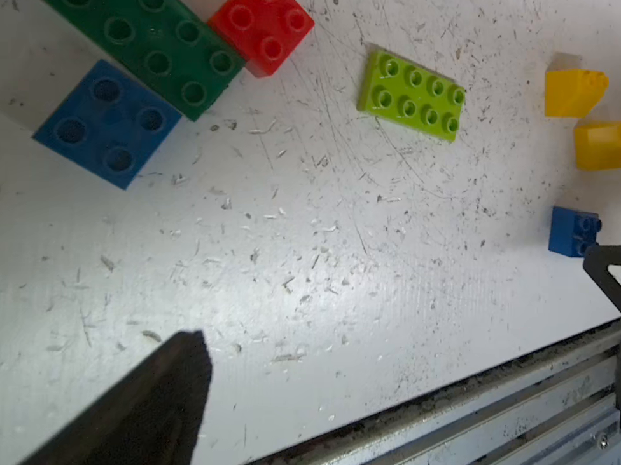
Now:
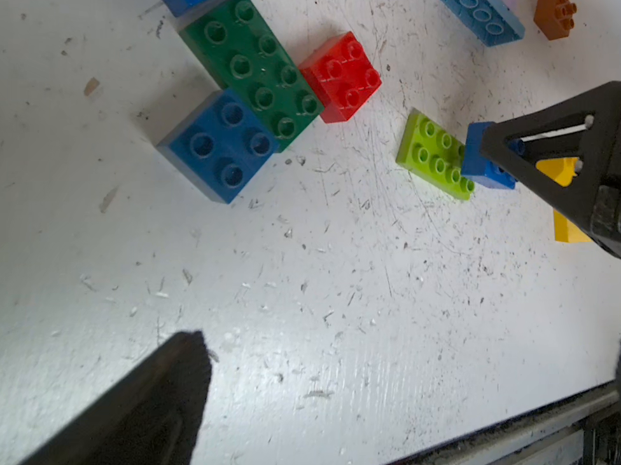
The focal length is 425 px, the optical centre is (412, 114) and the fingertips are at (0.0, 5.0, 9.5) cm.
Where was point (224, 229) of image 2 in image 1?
[144, 210]
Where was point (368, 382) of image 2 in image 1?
[346, 340]
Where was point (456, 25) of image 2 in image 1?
out of view
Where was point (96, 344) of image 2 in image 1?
[13, 342]
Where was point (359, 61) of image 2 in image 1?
[277, 2]
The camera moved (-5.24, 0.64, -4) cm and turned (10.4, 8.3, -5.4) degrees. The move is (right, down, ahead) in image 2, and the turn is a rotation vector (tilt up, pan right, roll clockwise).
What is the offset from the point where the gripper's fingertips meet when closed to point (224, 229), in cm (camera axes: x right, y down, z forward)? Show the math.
Match in image 1: (144, 210)
Lens distortion: small
With the camera's turn undone = (144, 210) rotated by (-10.4, -8.3, 5.4) degrees = (15, 278)
Disparity in x = 15 - 224 = -209 px
Pixels from centre = 15 - 412 = -397 px
Depth = (focal length × move right - pixels from centre × move ahead) / disparity = (425 × (-5.24) - (-397) × (-4)) / (-209) = (-2227 - 1588) / (-209) = -3815 / (-209) = 18.3 cm
Right of the camera ≈ -8.1 cm
Down from the camera ≈ 4.6 cm
From the fingertips = (right, down, depth) - fingertips = (-8.1, 4.6, 18.3) - (0.0, 5.0, 9.5) = (-8.1, -0.4, 8.8) cm
Between the fingers? no
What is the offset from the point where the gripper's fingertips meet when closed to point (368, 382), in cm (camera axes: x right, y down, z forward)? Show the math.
Match in image 1: (346, 340)
Lens distortion: small
With the camera's turn undone = (346, 340) rotated by (-10.4, -8.3, 5.4) degrees = (239, 451)
Disparity in x = 239 - 368 = -129 px
Pixels from centre = 239 - 412 = -173 px
Depth = (focal length × move right - pixels from centre × move ahead) / disparity = (425 × (-5.24) - (-173) × (-4)) / (-129) = (-2227 - 692) / (-129) = -2919 / (-129) = 22.6 cm
Right of the camera ≈ -2.4 cm
Down from the camera ≈ 13.4 cm
From the fingertips = (right, down, depth) - fingertips = (-2.4, 13.4, 22.6) - (0.0, 5.0, 9.5) = (-2.4, 8.4, 13.1) cm
Between the fingers? no
